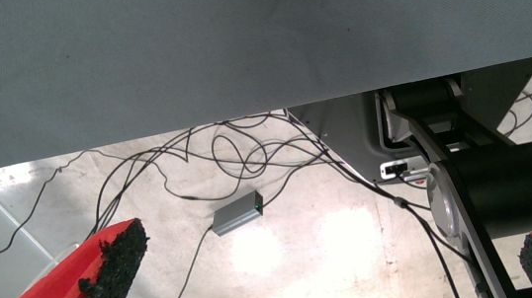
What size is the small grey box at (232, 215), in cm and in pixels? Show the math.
True size ≈ 20.4 cm
Edge pixels: (211, 226), (263, 200)
Apparent size = √((263 - 211)² + (226 - 200)²) = 58 px
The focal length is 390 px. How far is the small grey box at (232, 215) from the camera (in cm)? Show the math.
Distance from the camera = focal length × true size / apparent size = 390 × 20.4 / 58 = 137.2 cm
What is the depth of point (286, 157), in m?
1.24
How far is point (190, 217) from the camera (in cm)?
139.1
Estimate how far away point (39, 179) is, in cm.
128.7
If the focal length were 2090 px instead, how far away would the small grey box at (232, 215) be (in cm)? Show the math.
Distance from the camera = focal length × true size / apparent size = 2090 × 20.4 / 58 = 735.1 cm
